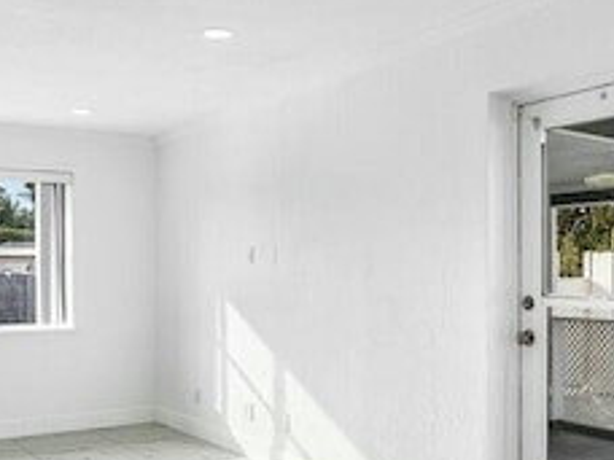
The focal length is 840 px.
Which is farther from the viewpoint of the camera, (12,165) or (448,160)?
(12,165)

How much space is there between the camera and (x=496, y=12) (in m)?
3.63

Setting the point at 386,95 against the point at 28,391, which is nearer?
the point at 386,95

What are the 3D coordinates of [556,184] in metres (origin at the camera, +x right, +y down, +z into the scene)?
(1.11, -0.20, 3.66)

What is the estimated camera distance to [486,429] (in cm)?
367

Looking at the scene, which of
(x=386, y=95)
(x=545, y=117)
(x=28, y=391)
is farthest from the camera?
(x=28, y=391)

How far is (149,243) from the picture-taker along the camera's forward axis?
7.14 meters

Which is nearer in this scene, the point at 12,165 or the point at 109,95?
the point at 109,95

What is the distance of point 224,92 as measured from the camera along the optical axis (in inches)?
215

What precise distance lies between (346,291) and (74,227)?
9.86 ft

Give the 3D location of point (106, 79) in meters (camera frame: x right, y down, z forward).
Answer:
(-1.16, -0.88, 5.14)

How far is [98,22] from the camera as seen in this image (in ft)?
13.3

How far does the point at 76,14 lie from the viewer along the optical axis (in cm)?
395

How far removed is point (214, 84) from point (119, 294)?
2.45m

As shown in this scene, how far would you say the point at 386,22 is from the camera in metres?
3.97

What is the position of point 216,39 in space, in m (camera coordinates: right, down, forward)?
(-0.43, -0.94, 4.29)

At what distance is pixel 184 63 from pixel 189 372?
8.84 feet

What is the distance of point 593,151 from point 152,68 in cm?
256

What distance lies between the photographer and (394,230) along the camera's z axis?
429cm

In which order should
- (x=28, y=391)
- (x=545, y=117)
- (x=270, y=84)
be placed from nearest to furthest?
1. (x=545, y=117)
2. (x=270, y=84)
3. (x=28, y=391)

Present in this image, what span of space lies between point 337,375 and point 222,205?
184 cm

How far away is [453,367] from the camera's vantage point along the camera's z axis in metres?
3.87

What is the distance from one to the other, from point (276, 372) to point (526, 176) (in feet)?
7.63
